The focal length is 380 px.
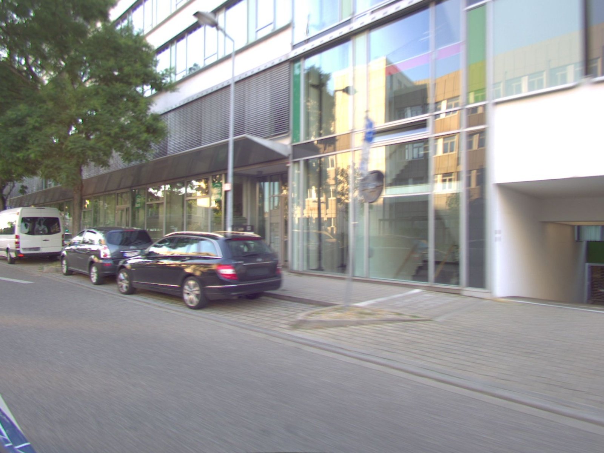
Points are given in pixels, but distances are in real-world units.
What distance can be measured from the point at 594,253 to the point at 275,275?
21.8m

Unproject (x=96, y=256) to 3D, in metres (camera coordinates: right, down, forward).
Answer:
(-5.64, 0.81, 10.14)

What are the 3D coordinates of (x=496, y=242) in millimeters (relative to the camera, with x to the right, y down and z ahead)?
(4195, 344, 8253)

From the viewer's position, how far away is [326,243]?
13159 mm

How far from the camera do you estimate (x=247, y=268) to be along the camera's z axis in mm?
6911

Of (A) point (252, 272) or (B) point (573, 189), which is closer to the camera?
(A) point (252, 272)

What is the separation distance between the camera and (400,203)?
12.6 meters

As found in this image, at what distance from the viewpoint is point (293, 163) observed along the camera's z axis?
1211cm

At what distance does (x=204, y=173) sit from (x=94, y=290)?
22.2 feet

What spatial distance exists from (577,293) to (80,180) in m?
21.5

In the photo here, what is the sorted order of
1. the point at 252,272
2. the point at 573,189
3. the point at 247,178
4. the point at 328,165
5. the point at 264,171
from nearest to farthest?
the point at 252,272, the point at 573,189, the point at 328,165, the point at 264,171, the point at 247,178

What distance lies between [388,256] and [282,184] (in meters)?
5.06

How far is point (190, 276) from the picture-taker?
24.0ft

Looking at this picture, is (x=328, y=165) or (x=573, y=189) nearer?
(x=573, y=189)

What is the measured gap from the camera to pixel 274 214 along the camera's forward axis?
578 inches

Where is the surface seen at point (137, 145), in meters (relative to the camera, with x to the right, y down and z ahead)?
(-5.24, -2.49, 11.78)

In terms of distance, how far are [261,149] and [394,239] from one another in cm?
504

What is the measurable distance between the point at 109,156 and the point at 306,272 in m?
7.11

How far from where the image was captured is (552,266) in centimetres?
1334

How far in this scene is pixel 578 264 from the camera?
732 inches

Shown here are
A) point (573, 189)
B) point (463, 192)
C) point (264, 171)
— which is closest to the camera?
point (463, 192)

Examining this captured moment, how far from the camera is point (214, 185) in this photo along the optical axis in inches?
580

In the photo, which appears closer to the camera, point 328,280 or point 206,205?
point 328,280
